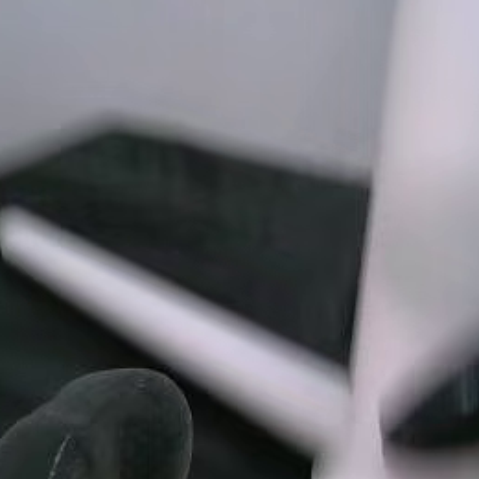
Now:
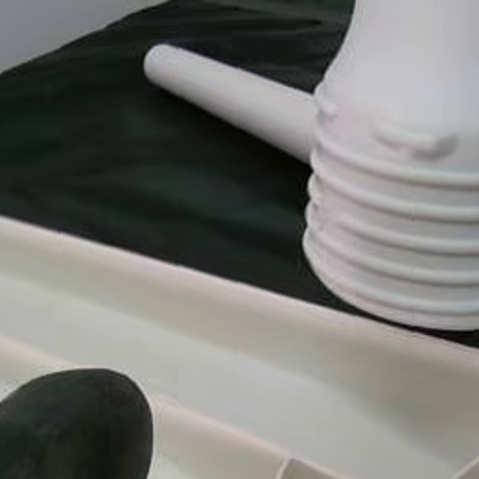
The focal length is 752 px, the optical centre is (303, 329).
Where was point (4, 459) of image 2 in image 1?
on the gripper
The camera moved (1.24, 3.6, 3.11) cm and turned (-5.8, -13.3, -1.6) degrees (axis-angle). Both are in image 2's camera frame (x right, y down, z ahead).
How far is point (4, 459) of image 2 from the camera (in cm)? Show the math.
In image 1: it moves with the camera, so can't triangulate
Depth ≈ 6.9 cm
